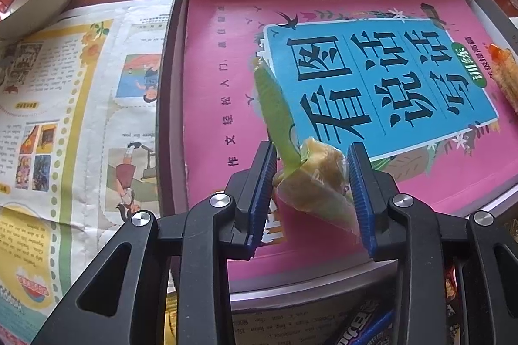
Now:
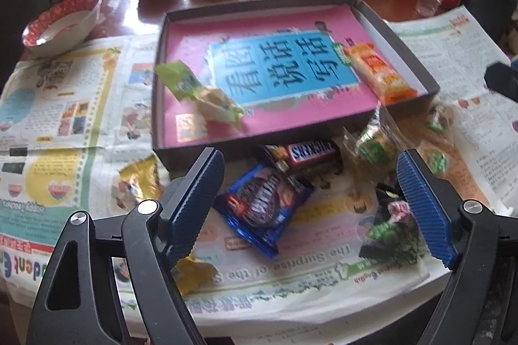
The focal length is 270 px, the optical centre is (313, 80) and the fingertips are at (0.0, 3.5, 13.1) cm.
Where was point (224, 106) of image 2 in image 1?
[343, 190]
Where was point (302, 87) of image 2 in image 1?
[433, 126]
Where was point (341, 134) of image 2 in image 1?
[513, 229]
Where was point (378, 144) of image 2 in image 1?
out of view
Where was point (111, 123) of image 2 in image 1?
[89, 179]
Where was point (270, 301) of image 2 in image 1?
out of view
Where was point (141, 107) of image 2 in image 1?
[140, 151]
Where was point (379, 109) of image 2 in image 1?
out of view
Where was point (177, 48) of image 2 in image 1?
[205, 30]
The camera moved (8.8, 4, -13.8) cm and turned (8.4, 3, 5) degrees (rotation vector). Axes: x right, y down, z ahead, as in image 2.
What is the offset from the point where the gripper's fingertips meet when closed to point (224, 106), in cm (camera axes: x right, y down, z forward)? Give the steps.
In image 1: (343, 190)
Lens distortion: small
With the camera's turn undone = (343, 190) rotated by (-8.4, -3, -5) degrees = (342, 236)
Disparity in y = 236 − 106 = 130 px
Pixels from centre = 236 − 80 = 156 px
Depth = (focal length × move down − pixels from centre × move ahead) ÷ disparity = (270 × 4 − 156 × (-13.8)) ÷ 130 = (1080 − (-2152.8)) ÷ 130 = 3232.8 ÷ 130 = 24.9 cm
Right of the camera ≈ -8.6 cm
Down from the camera ≈ 2.5 cm
Offset = (right, down, depth) − fingertips = (-8.6, 2.5, 24.9) − (0.0, 3.5, 13.1) = (-8.6, -1.0, 11.8) cm
Between the fingers? no
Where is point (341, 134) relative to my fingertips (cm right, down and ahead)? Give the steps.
In image 1: (513, 229)
Lens distortion: too large to triangulate
Depth ≈ 23.2 cm
Right of the camera ≈ 2.5 cm
Down from the camera ≈ 4.8 cm
Offset = (right, down, depth) − fingertips = (2.5, 4.8, 23.2) − (0.0, 3.5, 13.1) = (2.5, 1.3, 10.1) cm
Between the fingers? no
